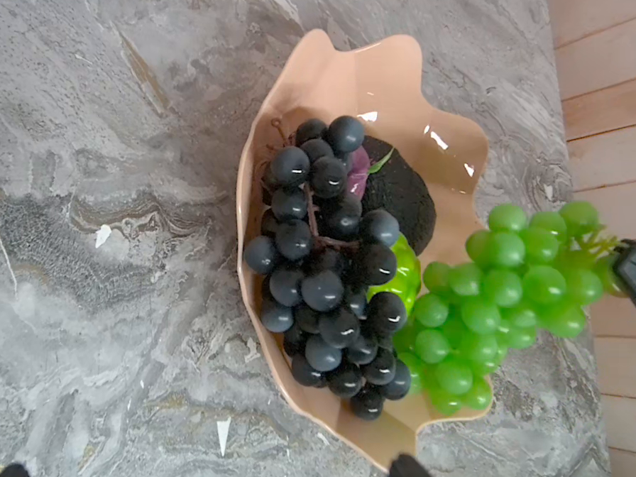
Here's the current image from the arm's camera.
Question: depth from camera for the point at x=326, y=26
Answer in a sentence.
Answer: I'd estimate 38.6 centimetres.

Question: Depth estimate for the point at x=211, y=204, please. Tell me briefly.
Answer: Depth: 29.2 centimetres.

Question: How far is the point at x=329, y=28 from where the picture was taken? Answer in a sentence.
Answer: It's 38.9 centimetres away.

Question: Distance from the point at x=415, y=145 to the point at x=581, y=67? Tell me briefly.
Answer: About 48.3 centimetres, straight-line.

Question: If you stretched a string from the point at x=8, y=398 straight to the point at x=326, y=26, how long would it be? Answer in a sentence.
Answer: They're about 33.0 centimetres apart.

